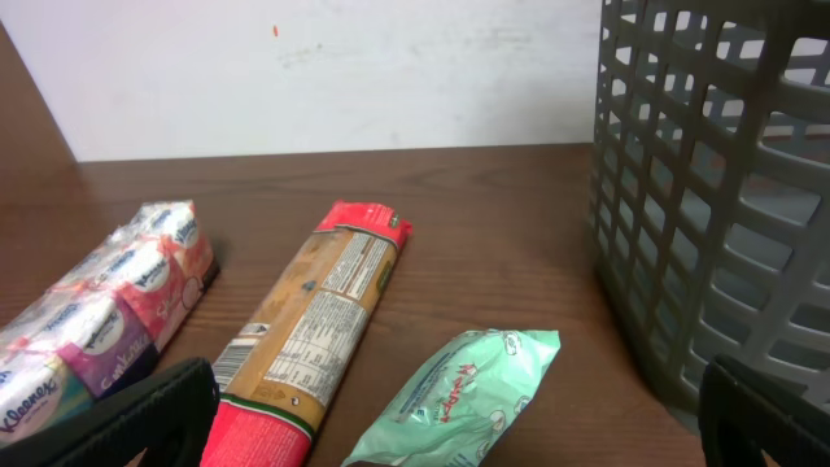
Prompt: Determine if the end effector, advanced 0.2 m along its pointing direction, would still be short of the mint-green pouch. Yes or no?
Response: no

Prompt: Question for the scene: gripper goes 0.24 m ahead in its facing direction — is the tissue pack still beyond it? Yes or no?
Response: no

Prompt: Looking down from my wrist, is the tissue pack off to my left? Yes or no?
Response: yes

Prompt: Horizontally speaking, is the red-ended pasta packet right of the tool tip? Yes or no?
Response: no

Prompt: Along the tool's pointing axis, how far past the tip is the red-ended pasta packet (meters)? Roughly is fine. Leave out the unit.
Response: 0.16

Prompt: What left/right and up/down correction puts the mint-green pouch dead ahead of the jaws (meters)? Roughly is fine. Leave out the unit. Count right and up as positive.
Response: (+0.02, -0.10)

